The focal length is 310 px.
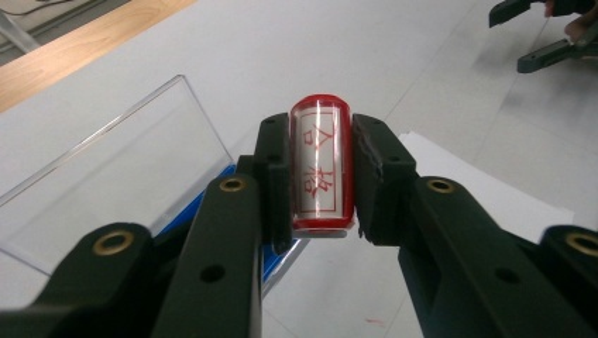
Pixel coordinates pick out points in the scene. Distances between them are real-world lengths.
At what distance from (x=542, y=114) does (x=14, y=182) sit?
508 mm

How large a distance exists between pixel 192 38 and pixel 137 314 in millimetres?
369

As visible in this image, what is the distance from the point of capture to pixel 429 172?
275 mm

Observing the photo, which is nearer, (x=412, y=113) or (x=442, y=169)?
(x=442, y=169)

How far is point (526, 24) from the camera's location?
41.3 cm

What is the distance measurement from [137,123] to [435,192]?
0.291 meters

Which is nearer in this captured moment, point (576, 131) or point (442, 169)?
point (442, 169)

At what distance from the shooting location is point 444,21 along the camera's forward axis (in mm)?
408

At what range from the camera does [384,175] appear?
0.082 m

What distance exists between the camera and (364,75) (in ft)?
1.117

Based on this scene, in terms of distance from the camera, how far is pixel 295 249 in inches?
9.19

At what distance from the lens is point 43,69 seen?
35.9 cm

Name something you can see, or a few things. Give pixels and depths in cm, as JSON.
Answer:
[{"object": "stamp", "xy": [322, 169], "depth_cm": 10.2}]

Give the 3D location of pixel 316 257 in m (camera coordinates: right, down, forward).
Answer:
(0.015, 0.068, 0.233)

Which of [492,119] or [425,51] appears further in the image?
[425,51]

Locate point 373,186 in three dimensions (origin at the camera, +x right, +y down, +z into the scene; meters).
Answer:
(0.021, 0.005, 0.086)

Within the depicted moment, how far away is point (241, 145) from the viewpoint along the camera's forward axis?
11.16 inches

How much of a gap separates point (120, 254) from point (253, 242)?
0.025 meters
